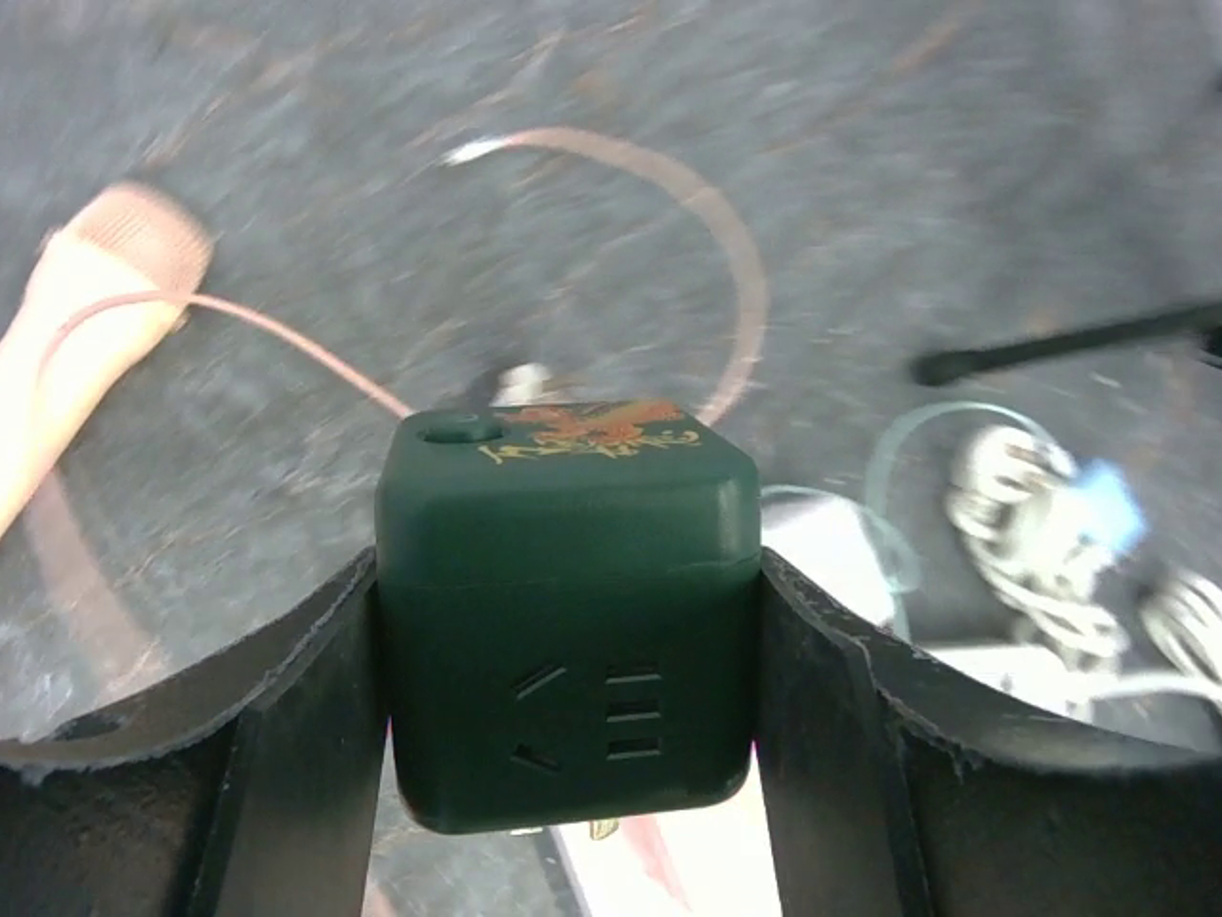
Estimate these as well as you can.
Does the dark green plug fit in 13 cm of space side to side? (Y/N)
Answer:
Y.
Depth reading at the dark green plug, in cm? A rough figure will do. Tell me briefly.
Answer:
Estimated at 11 cm.
